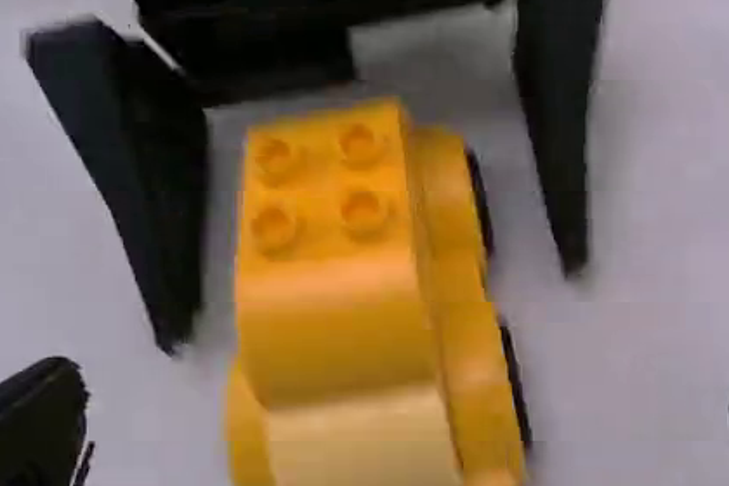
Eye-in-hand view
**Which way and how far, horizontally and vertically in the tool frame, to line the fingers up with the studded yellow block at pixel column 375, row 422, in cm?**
Left by 0.7 cm and down by 2.2 cm.

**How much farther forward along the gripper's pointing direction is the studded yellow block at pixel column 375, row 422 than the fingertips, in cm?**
Approximately 1.5 cm.

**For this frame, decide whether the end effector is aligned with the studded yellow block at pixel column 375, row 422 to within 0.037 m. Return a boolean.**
True

